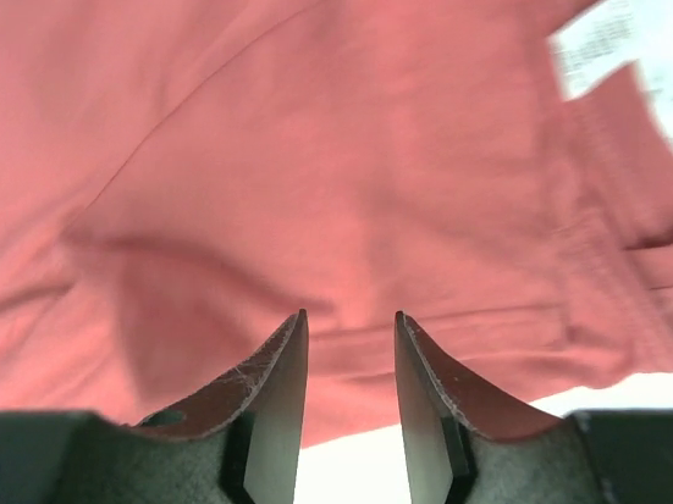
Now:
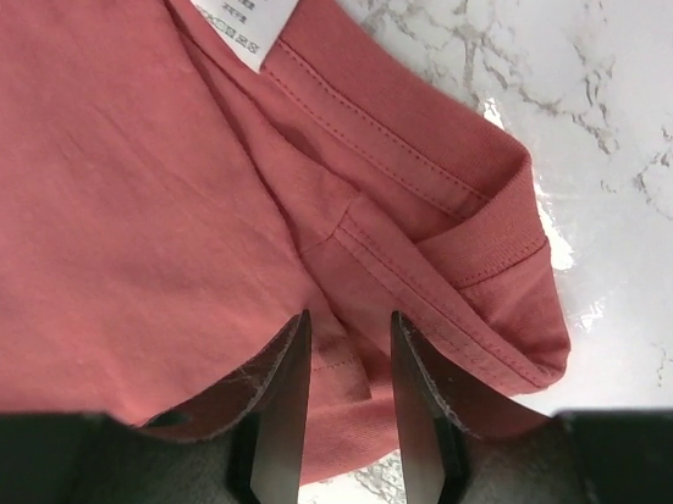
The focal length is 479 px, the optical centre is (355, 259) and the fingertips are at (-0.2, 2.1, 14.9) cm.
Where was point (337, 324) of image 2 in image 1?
[556, 292]
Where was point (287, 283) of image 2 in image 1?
[530, 251]
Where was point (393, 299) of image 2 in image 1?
[601, 285]
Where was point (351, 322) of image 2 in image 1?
[567, 293]
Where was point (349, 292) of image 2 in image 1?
[572, 271]
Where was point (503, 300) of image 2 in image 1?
[669, 306]
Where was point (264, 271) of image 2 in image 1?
[515, 238]
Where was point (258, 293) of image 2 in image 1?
[507, 254]
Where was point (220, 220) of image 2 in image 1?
[498, 192]
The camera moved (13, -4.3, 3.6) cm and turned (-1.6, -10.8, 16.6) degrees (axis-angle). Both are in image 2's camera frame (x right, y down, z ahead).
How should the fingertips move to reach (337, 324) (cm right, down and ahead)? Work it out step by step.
In image 1: (556, 292)
Lens distortion: small
Without the rotation = (556, 292) rotated by (1.6, 10.8, -16.6) degrees = (671, 203)
Disparity in x = 671 - 337 = 334 px
Pixels from centre = 671 - 355 = 316 px
Depth = (focal length × move right - pixels from centre × move ahead) / disparity = (479 × 13 - 316 × 3.6) / 334 = (6227 - 1137.6) / 334 = 5089.4 / 334 = 15.2 cm
Right of the camera = (x - centre x) × depth / focal length = (337 - 355) × 15.2 / 479 = -0.6 cm
Down from the camera = (y - centre y) × depth / focal length = (324 - 259) × 15.2 / 479 = 2.1 cm
Offset = (right, down, depth) - fingertips = (-0.6, 2.1, 15.2) - (-0.2, 2.1, 14.9) = (-0.4, 0.0, 0.3) cm
Between the fingers? yes
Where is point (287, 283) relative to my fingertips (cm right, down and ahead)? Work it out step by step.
In image 1: (530, 251)
Lens distortion: small
Without the rotation = (530, 251) rotated by (1.6, 10.8, -16.6) degrees = (628, 168)
Disparity in x = 628 - 287 = 341 px
Pixels from centre = 628 - 355 = 273 px
Depth = (focal length × move right - pixels from centre × move ahead) / disparity = (479 × 13 - 273 × 3.6) / 341 = (6227 - 982.8) / 341 = 5244.2 / 341 = 15.4 cm
Right of the camera = (x - centre x) × depth / focal length = (287 - 355) × 15.4 / 479 = -2.2 cm
Down from the camera = (y - centre y) × depth / focal length = (283 - 259) × 15.4 / 479 = 0.8 cm
Offset = (right, down, depth) - fingertips = (-2.2, 0.8, 15.4) - (-0.2, 2.1, 14.9) = (-2.0, -1.3, 0.5) cm
Between the fingers? maybe
